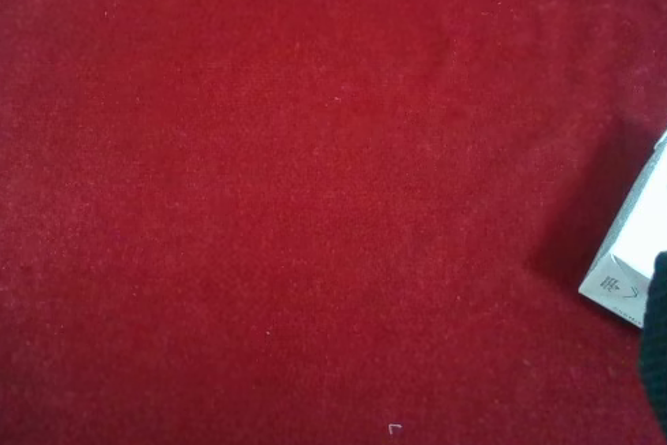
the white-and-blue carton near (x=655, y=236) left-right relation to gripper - right
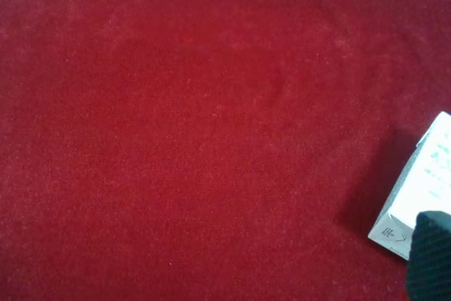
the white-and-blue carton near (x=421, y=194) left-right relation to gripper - right
